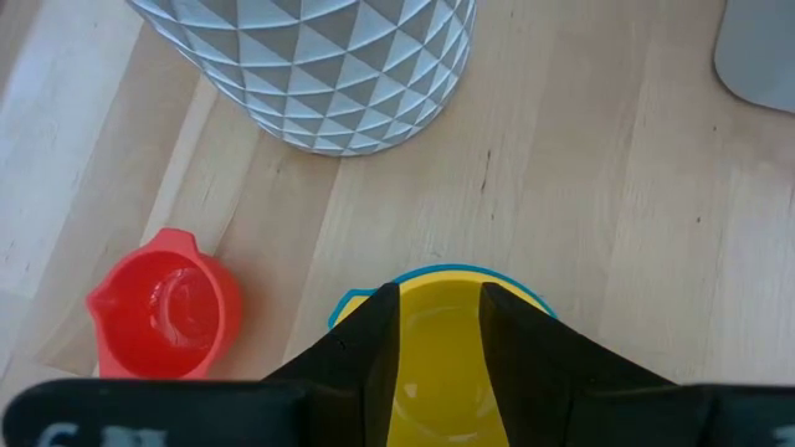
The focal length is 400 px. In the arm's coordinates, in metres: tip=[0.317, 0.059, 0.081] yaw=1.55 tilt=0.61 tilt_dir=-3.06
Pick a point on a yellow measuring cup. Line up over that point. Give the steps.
Yellow measuring cup: at (437, 371)
Going straight down, the gripper lands at: (436, 314)
Gap right in the image ≈ -0.001 m
Gap up in the image ≈ -0.024 m
Image right, in the arm's axes = (cos(yaw), sin(yaw)) = (cos(1.55), sin(1.55)) = (0.021, 1.000)
Image up, in the arm's axes = (-sin(yaw), cos(yaw)) = (-1.000, 0.021)
Move = gap right × image right + gap up × image up = -0.001 × (0.021, 1.000) + (-0.024) × (-1.000, 0.021) = (0.024, -0.002) m
New position = tip + move = (0.317, 0.059) + (0.024, -0.002) = (0.341, 0.057) m
Distance to move = √(0.024² + (-0.002)²) = 0.024 m
Lined up before the move (within 0.02 m)? 0.024 ≥ 0.02, so no
